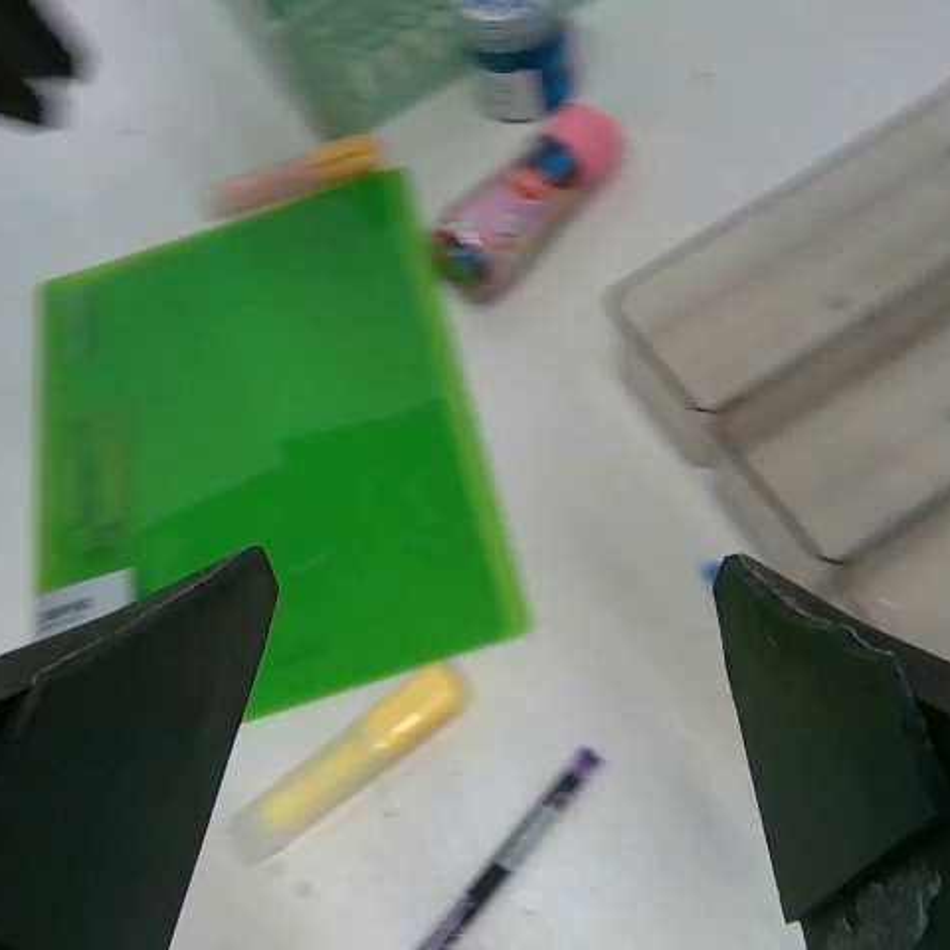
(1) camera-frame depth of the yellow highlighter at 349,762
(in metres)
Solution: 0.338
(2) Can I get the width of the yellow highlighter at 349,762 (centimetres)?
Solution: 2.4
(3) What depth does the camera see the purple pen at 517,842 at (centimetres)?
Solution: 32.5
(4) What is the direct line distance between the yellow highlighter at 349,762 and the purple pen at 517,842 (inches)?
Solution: 3.2
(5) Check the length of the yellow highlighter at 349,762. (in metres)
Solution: 0.127
